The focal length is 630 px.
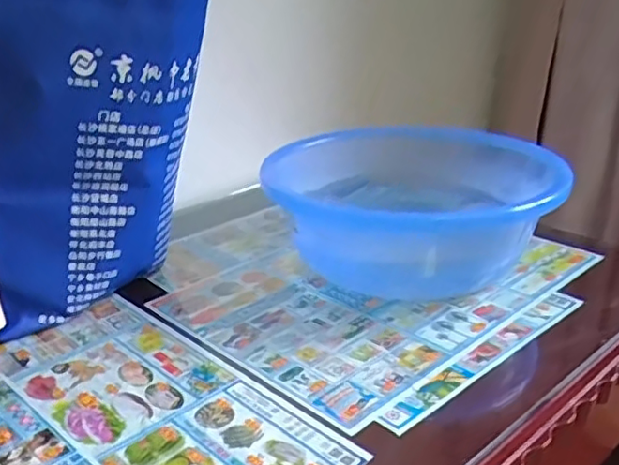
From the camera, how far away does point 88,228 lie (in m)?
0.593

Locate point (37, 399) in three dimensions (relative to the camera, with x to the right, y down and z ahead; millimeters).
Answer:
(-233, 143, 510)

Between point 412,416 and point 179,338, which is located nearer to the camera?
point 412,416

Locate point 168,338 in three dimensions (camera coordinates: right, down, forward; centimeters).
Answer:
(-13.7, 10.4, 59.5)

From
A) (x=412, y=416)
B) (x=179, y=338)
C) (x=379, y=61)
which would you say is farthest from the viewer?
(x=379, y=61)

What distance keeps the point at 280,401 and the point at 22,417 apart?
21.2 cm

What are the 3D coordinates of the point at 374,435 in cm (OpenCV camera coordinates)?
(5.0, 15.5, 46.8)

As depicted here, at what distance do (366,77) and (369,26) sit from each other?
0.680 feet

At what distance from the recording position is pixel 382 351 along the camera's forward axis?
0.573m

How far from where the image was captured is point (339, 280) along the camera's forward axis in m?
0.672

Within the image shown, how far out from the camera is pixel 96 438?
1.529 ft

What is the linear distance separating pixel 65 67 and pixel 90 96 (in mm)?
30

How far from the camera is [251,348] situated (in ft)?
1.899

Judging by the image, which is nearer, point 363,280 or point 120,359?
point 120,359

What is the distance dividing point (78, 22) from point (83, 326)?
0.289 metres

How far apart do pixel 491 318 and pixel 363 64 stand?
2.032ft

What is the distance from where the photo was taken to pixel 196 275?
0.721 m

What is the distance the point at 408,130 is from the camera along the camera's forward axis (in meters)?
0.821

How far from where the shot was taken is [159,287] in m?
0.696

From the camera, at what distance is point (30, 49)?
1.657 feet

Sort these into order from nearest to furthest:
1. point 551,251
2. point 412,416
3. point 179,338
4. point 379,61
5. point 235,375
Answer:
1. point 412,416
2. point 235,375
3. point 179,338
4. point 551,251
5. point 379,61

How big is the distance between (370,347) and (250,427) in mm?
152

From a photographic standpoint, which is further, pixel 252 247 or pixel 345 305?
pixel 252 247
